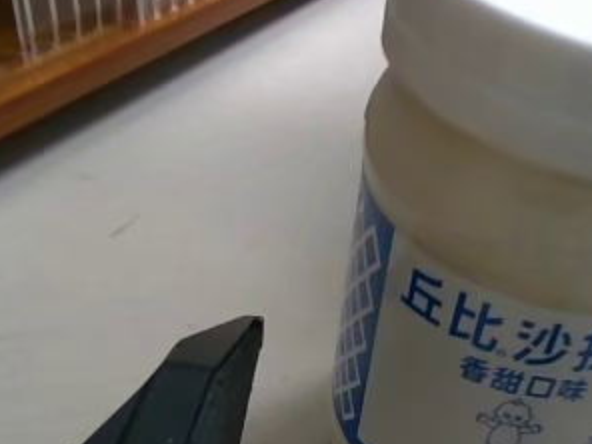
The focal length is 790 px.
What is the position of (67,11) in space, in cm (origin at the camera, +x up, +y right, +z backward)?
(5.9, -6.3, -24.4)

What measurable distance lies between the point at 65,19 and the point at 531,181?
18.5 cm

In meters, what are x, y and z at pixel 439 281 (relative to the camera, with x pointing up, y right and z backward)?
(-0.008, 0.019, -0.106)

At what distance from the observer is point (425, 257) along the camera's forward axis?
0.347ft

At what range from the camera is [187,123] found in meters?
0.26

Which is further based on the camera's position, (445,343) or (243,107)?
(243,107)

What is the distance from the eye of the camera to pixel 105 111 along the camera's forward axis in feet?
0.84

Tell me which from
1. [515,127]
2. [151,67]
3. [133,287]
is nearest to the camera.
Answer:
[515,127]

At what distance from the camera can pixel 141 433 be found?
80 mm

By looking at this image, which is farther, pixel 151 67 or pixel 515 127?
pixel 151 67

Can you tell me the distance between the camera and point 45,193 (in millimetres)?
225

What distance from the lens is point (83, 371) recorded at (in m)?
0.17

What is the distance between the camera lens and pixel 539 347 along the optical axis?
0.10 meters

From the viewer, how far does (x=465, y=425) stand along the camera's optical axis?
116 mm

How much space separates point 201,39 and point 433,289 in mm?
213

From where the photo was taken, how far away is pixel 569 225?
0.307 feet

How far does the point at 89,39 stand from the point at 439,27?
18.0 cm

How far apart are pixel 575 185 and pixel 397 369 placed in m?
0.04

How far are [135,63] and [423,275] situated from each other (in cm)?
17.3

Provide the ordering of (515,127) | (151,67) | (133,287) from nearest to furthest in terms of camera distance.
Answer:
(515,127) → (133,287) → (151,67)

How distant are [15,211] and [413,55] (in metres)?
0.15

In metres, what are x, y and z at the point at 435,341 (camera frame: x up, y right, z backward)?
(-0.017, 0.020, -0.111)

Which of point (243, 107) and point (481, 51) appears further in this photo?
point (243, 107)
